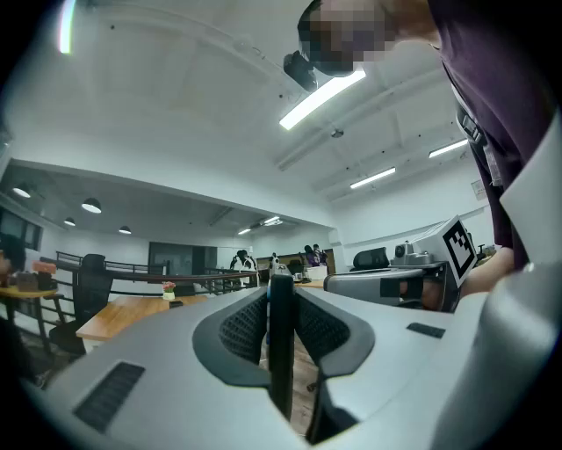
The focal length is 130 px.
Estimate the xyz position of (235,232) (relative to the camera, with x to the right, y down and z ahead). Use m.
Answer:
(-2.683, 0.445, 7.481)

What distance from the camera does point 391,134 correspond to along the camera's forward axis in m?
2.324

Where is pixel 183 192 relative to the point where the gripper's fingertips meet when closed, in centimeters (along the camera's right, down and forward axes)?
(-156.9, -56.0, 167.6)

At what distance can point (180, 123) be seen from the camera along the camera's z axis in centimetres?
180.2

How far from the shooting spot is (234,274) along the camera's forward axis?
209.6 cm

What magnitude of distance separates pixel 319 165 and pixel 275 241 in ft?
15.160

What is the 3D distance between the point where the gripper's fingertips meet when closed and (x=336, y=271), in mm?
5522

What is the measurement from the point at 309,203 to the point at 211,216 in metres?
4.941

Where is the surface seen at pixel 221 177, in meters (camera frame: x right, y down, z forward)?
(-1.123, -0.895, 2.277)

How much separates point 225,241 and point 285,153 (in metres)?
5.677

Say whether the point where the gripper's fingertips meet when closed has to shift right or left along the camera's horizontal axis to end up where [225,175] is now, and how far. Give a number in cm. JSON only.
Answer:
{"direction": "left", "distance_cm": 109.0}

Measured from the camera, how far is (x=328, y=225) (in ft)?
15.411

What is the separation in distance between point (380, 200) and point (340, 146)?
8.573ft

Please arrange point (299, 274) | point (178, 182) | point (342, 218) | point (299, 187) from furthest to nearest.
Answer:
1. point (342, 218)
2. point (299, 187)
3. point (299, 274)
4. point (178, 182)

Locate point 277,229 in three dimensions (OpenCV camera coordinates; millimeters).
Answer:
(-211, 272, 7175)

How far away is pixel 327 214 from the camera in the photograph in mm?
4800

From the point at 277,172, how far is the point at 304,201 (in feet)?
3.849

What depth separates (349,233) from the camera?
4.742 meters

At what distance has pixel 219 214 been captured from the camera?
5.798 m

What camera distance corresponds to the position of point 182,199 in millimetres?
4317

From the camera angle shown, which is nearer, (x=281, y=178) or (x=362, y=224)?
(x=281, y=178)

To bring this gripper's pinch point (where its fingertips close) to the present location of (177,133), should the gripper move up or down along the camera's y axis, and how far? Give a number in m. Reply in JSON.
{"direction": "up", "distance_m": 1.742}

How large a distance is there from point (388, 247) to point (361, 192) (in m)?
2.181

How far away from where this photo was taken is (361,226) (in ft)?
14.643

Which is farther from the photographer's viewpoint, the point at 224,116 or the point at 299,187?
the point at 299,187

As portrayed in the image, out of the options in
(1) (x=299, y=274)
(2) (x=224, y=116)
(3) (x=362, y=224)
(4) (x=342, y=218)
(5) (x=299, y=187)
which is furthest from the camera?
(4) (x=342, y=218)

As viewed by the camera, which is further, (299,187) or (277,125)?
(299,187)
